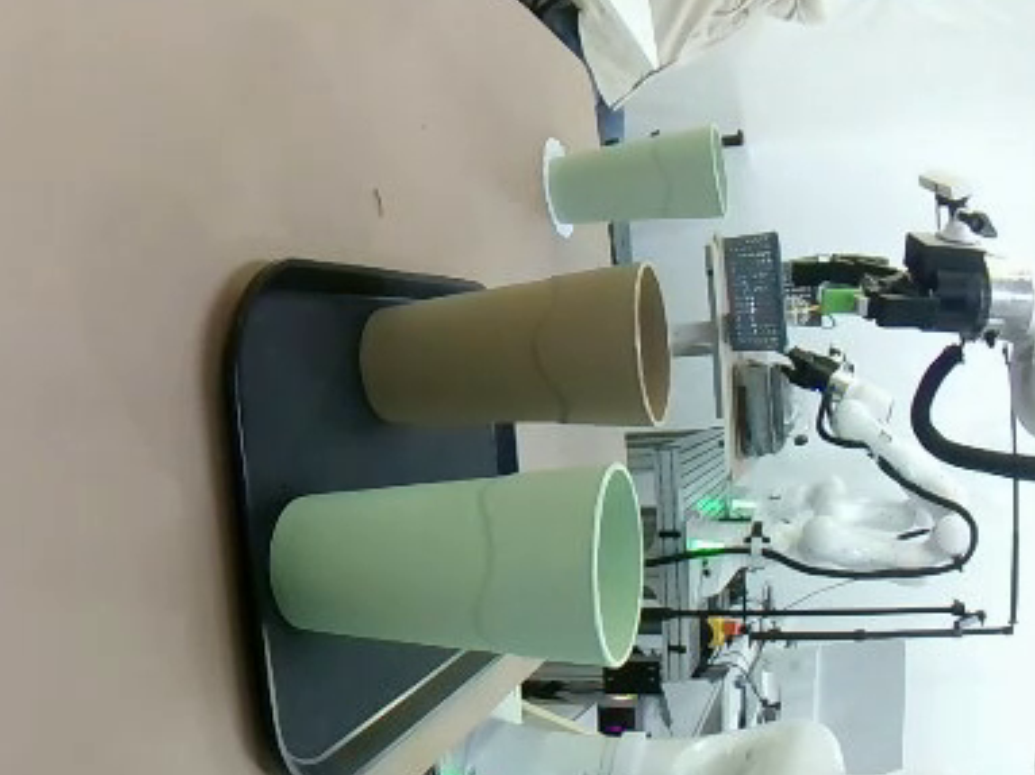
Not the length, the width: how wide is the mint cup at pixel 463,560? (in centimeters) 7.2
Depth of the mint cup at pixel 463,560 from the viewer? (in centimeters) 40.2
